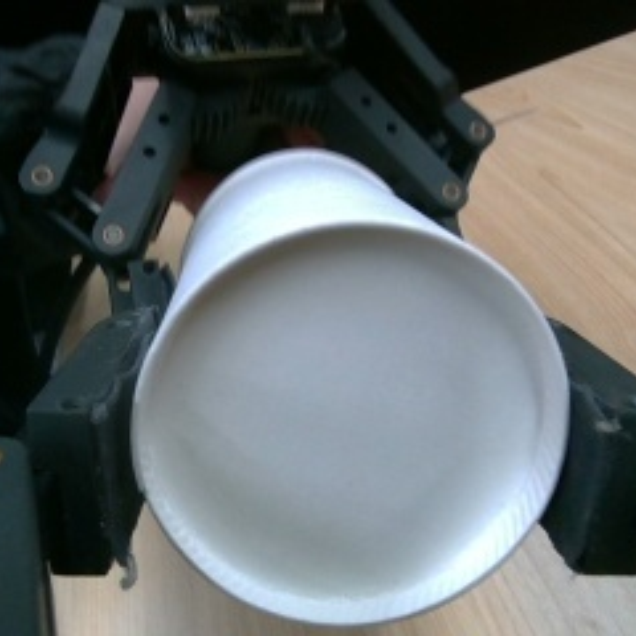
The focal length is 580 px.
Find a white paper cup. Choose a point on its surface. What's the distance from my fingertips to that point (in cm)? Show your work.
Where the fingertips would meet: at (322, 351), depth ~ 11.2 cm
White paper cup: at (351, 433), depth ~ 7.5 cm
Forward = object depth - fingertip depth = 7.5 - 11.2 = -3.7 cm
Right of the fingertips ~ 0.1 cm
Down from the fingertips ~ 0.9 cm
Straight-line distance = sqrt(forward**2 + right**2 + down**2) = sqrt((-3.7)**2 + 0.1**2 + 0.9**2) = 3.8 cm
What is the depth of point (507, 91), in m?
0.500
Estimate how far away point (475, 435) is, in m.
0.076
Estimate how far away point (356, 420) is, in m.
0.075
